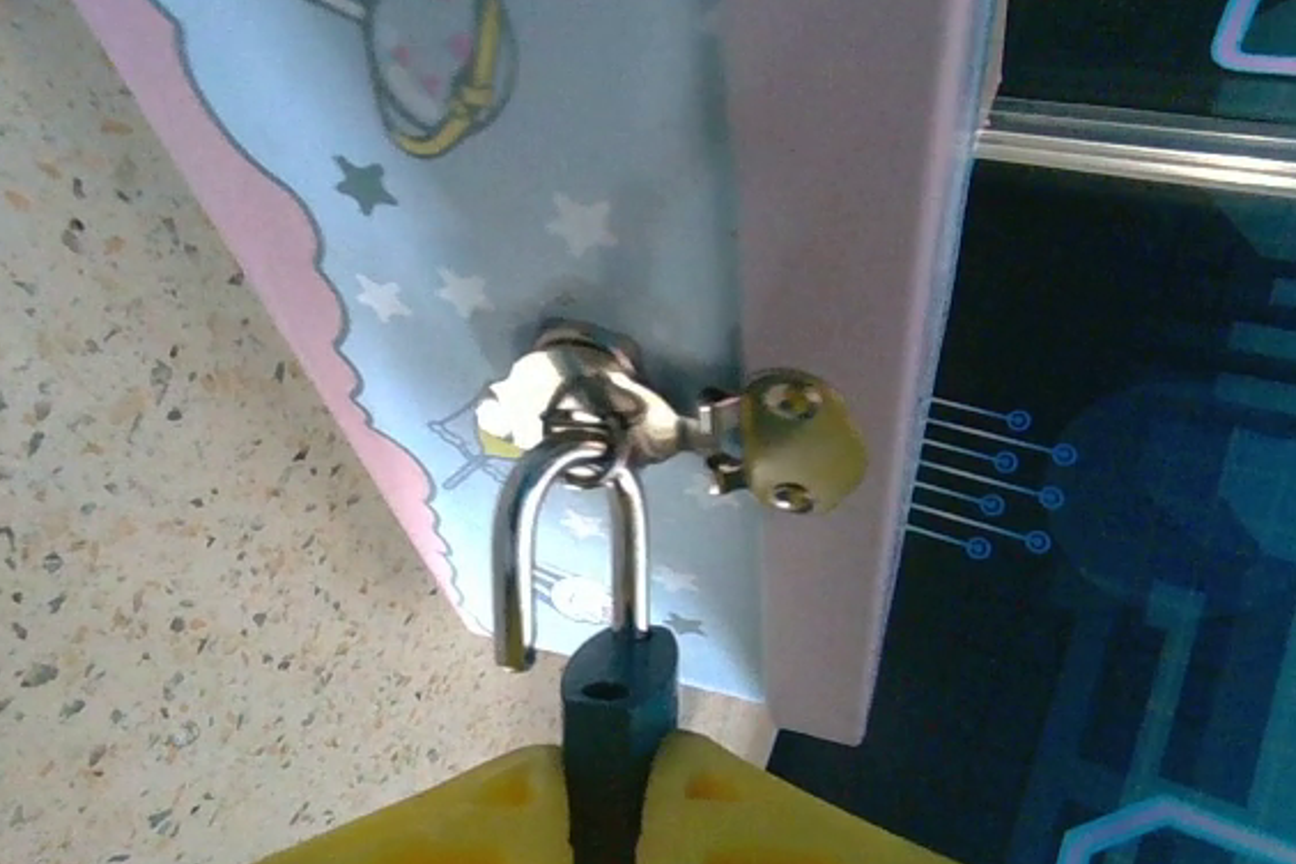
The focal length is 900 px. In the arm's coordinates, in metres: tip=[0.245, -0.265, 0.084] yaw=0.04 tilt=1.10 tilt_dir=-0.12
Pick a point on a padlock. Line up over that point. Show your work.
Padlock: pixel (616, 708)
Spot straight below the gripper: (127, 574)
Gap right in the picture ≈ -0.001 m
Gap up in the picture ≈ 0.016 m (as if seen from straight overhead; perspective puts the point's pixel below the landing spot)
Picture right, in the arm's axes = (cos(yaw), sin(yaw)) = (cos(0.04), sin(0.04)) = (0.999, 0.040)
Picture up, in the arm's axes = (-sin(yaw), cos(yaw)) = (-0.040, 0.999)
Move = gap right · picture right + gap up · picture up = -0.001 · (0.999, 0.040) + 0.016 · (-0.040, 0.999) = (-0.002, 0.016) m
New position = tip + move = (0.245, -0.265) + (-0.002, 0.016) = (0.243, -0.249) m
Distance to move = √((-0.002)² + 0.016²) = 0.016 m
Lined up to begin with (within 0.02 m)? 0.016 < 0.02, so yes
